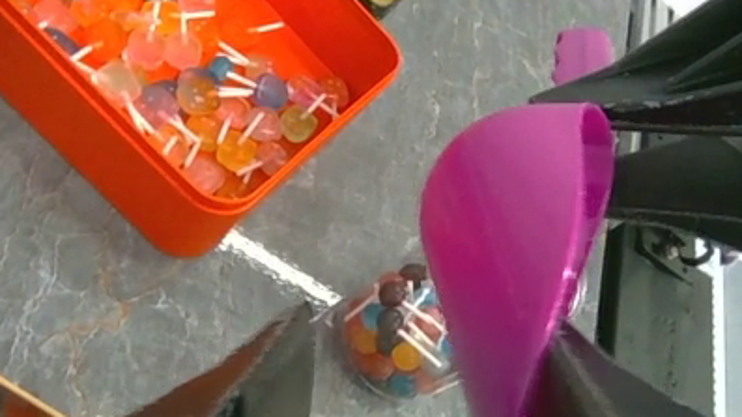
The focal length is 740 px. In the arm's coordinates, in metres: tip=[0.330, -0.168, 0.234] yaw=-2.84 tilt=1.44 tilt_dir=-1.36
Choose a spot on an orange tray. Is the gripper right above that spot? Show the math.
Orange tray: at (21, 62)
Where the gripper would land: (415, 320)
Error right in the picture ≈ -0.095 m
Error up in the picture ≈ 0.174 m
Picture right, in the arm's axes = (cos(yaw), sin(yaw)) = (cos(-2.84), sin(-2.84)) = (-0.955, -0.297)
Picture up, in the arm's axes = (-sin(yaw), cos(yaw)) = (0.297, -0.955)
Move = error right * picture right + error up * picture up = -0.095 * (-0.955, -0.297) + 0.174 * (0.297, -0.955) = (0.142, -0.138) m
Goal = tip + move = (0.330, -0.168) + (0.142, -0.138) = (0.472, -0.306) m
Distance to move = sqrt(0.142^2 + (-0.138)^2) = 0.198 m
Lined up (within 0.02 m)? 0.198 >= 0.02, so no
